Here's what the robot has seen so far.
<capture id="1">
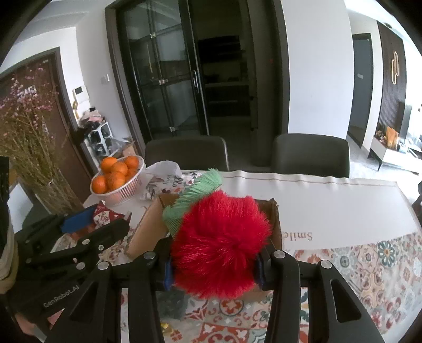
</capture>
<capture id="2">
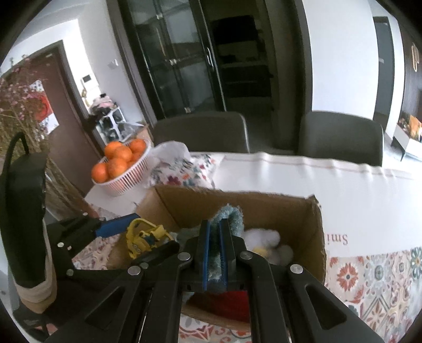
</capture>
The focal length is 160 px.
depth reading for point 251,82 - 96.5 inches.
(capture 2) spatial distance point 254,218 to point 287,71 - 52.6 inches.
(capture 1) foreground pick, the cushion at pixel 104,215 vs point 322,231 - The cushion at pixel 104,215.
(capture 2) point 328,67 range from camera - 26.8 inches.
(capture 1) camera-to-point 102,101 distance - 52.9 inches.
